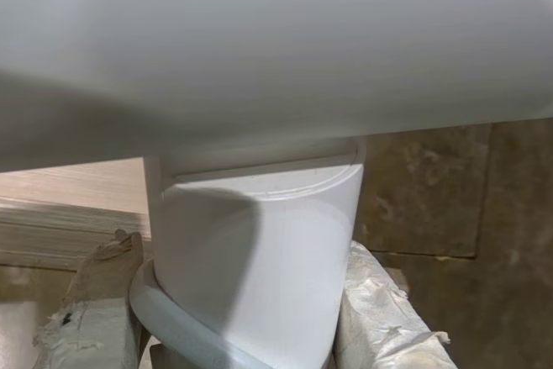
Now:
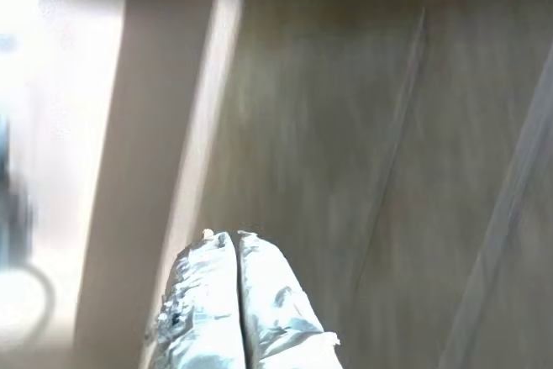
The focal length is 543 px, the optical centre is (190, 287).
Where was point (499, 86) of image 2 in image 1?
out of view
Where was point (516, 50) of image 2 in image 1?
out of view
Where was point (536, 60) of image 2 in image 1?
out of view
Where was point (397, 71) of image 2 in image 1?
out of view
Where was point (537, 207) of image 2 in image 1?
out of view
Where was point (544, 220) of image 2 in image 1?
out of view
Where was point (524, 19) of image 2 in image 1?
out of view
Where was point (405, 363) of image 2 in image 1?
out of view
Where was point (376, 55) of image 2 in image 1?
out of view
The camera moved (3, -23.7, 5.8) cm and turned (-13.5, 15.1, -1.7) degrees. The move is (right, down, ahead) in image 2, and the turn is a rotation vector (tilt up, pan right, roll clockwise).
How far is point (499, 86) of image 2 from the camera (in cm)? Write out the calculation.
In image 1: out of view, so can't triangulate
Depth ≈ 28.3 cm
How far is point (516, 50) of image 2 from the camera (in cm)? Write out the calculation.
In image 1: out of view, so can't triangulate
Depth ≈ 27.5 cm
